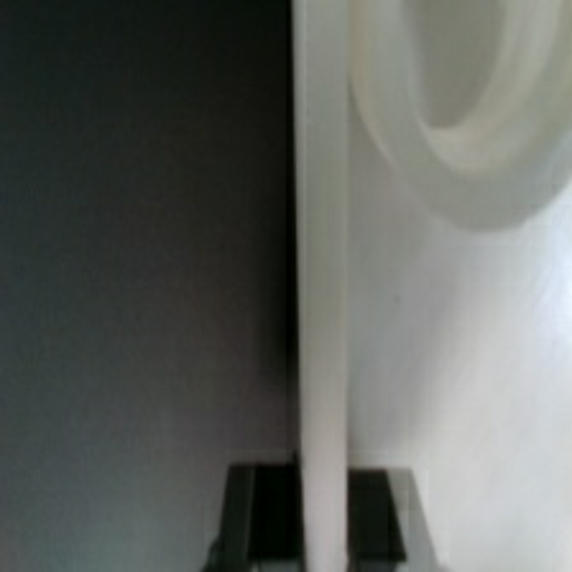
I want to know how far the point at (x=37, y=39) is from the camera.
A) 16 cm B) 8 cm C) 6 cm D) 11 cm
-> B) 8 cm
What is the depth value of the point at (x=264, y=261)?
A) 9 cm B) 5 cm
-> A) 9 cm
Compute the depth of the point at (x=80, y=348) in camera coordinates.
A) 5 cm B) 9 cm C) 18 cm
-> B) 9 cm
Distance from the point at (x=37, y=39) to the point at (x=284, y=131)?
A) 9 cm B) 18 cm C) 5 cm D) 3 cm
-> C) 5 cm
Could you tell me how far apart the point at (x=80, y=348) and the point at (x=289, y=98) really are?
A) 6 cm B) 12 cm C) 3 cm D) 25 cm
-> A) 6 cm
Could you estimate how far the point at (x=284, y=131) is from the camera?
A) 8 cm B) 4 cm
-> A) 8 cm
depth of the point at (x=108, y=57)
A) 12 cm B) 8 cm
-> B) 8 cm
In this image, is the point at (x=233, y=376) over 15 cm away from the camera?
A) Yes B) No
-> B) No
